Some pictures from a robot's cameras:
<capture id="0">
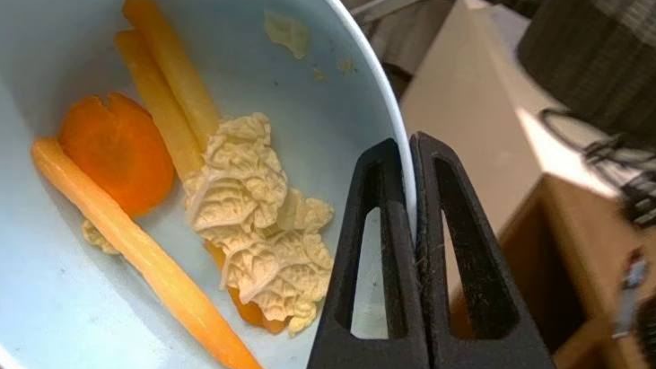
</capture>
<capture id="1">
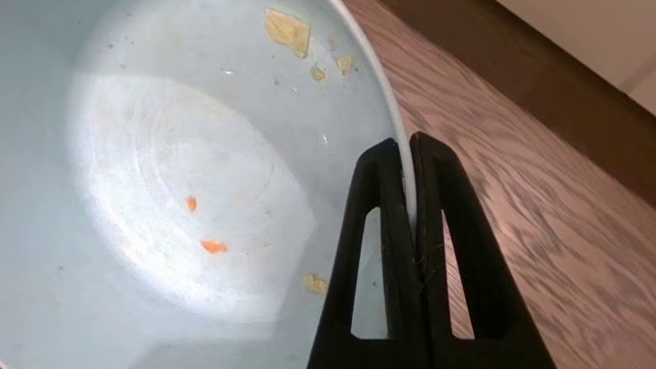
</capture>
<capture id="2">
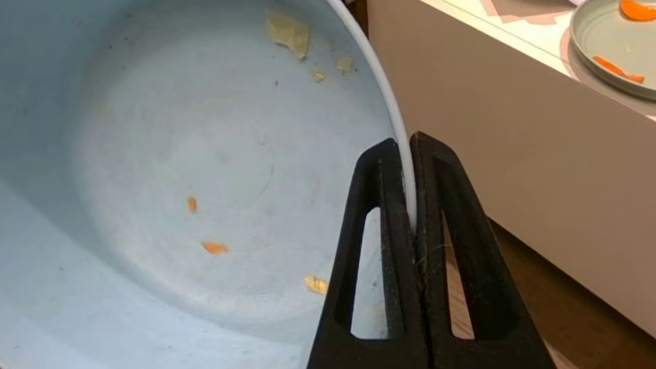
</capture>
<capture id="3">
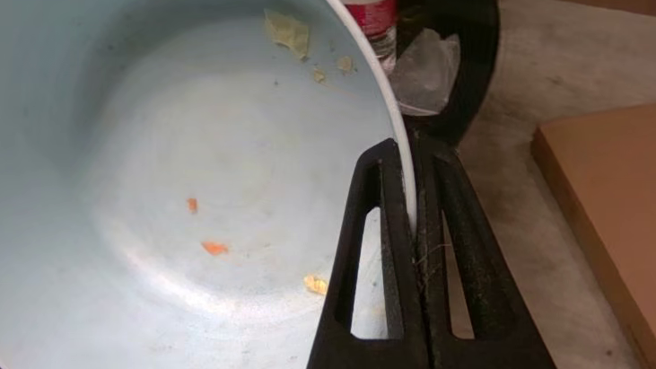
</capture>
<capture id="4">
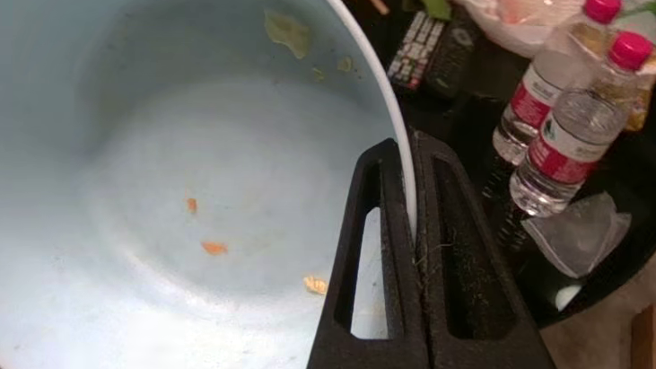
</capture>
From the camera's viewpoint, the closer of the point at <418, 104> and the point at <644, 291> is the point at <418, 104>.
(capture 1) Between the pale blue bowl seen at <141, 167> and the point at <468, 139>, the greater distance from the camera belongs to the point at <468, 139>.
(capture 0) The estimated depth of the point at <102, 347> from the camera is 0.165 metres.
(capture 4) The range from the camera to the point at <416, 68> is 0.716 metres.
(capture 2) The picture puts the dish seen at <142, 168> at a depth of 0.186 metres.
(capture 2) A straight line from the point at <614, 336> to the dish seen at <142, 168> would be 0.818 metres long.
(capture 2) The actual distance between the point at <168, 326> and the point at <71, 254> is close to 0.036 metres.
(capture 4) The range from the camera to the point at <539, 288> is 0.552 metres.
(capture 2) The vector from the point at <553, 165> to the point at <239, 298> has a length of 0.599 metres.
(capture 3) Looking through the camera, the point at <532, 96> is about 1.166 metres away.
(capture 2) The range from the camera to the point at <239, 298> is 0.188 metres.
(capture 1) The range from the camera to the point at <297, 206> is 0.177 metres.
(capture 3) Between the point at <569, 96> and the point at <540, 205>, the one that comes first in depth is the point at <540, 205>.
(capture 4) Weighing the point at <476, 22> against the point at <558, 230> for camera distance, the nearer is the point at <558, 230>.
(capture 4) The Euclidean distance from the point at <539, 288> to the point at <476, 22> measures 0.402 metres.
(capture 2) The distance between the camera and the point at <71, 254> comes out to 0.176 metres.
